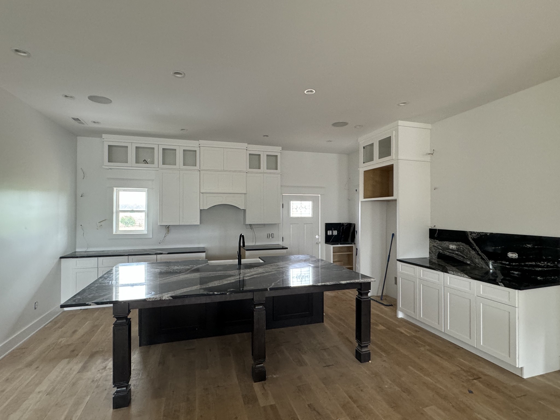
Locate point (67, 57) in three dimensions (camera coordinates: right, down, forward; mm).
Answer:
(-1743, -1254, 2350)

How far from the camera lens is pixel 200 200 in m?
5.04

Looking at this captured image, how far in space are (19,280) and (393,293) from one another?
537cm

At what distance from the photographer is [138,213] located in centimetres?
517

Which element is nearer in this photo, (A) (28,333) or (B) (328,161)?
(A) (28,333)

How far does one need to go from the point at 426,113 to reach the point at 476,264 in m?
1.98

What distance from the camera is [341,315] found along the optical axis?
4.09 m

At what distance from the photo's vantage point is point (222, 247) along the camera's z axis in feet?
18.2

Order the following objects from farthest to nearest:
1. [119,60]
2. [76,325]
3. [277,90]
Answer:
[76,325] > [277,90] > [119,60]

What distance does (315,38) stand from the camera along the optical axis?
2090 mm

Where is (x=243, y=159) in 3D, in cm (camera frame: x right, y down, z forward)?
(-66, -92, 519)

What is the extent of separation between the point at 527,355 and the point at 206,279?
2.99 m

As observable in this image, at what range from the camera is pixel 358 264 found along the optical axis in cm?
529

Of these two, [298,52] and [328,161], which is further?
[328,161]

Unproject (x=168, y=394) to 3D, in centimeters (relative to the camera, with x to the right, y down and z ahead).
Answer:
(-91, 150, 233)

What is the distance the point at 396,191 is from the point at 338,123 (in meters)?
1.27

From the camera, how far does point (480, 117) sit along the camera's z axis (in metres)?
3.45

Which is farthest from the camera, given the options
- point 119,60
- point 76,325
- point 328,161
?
point 328,161

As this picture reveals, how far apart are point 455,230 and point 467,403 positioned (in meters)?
2.18

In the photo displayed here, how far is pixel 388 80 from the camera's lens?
2742 mm

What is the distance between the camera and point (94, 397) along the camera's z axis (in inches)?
90.9

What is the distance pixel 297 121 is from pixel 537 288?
3205 mm

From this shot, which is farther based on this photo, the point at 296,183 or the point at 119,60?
the point at 296,183
